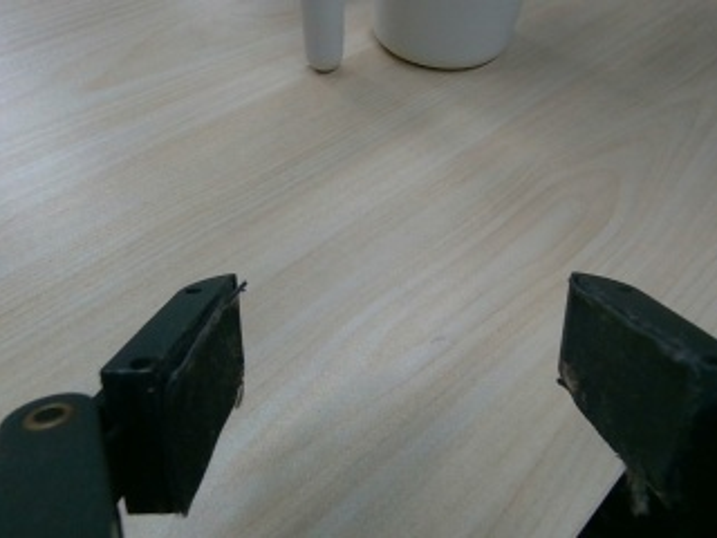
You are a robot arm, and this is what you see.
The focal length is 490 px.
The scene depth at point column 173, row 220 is 0.170 m.
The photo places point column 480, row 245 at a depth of 0.170 m.
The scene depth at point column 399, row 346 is 0.145 m.
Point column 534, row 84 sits 0.230 m from the camera.
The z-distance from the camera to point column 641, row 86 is 0.234 m.
